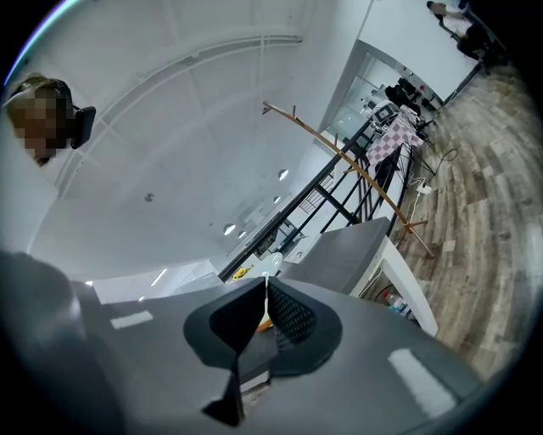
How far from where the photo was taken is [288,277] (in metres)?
0.505

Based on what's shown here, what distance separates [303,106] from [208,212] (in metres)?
4.693

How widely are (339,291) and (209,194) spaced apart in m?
4.240

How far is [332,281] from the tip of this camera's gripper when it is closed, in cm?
23.3

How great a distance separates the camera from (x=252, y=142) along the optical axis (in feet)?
11.859

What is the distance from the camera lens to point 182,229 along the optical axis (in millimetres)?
3721

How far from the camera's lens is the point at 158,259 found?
2.256 meters

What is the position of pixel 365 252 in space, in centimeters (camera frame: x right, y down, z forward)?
(20.7, 8.0, 22.9)

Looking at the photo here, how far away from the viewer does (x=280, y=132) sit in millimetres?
3928

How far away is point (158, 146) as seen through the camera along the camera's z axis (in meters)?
1.823

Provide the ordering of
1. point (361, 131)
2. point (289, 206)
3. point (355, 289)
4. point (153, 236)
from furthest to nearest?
point (153, 236) → point (361, 131) → point (289, 206) → point (355, 289)

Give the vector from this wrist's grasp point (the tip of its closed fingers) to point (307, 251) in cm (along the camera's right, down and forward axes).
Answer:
(18.8, 11.3, 45.7)

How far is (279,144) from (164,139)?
3680mm

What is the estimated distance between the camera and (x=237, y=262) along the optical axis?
103.8 cm

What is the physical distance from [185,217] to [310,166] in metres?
5.074

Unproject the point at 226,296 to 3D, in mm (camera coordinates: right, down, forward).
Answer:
(-25, 50, 69)

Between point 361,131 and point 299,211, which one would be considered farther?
point 299,211

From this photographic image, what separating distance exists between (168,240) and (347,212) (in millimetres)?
3991

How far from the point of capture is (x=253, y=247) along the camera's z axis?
1076 mm

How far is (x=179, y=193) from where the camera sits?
295.6 centimetres

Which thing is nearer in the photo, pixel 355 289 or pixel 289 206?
pixel 355 289

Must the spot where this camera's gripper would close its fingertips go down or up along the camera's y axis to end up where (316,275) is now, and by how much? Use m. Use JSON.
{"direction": "down", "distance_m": 0.122}

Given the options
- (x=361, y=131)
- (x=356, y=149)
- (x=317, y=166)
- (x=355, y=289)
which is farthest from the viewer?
(x=317, y=166)

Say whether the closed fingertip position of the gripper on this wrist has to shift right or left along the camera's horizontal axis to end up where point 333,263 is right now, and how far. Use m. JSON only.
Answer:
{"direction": "right", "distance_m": 0.182}

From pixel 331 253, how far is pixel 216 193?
4.276m

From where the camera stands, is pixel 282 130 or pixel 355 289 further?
pixel 282 130

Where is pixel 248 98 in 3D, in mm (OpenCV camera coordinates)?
(-472, -2756, 2413)
